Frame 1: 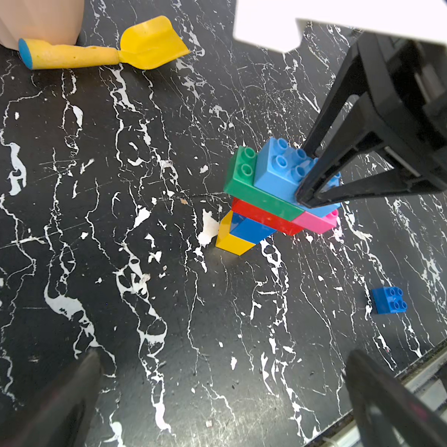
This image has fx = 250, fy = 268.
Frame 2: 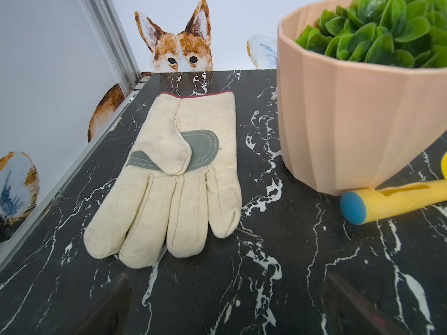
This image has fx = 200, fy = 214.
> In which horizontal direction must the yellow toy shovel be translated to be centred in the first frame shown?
Right
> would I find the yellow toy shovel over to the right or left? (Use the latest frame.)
Right
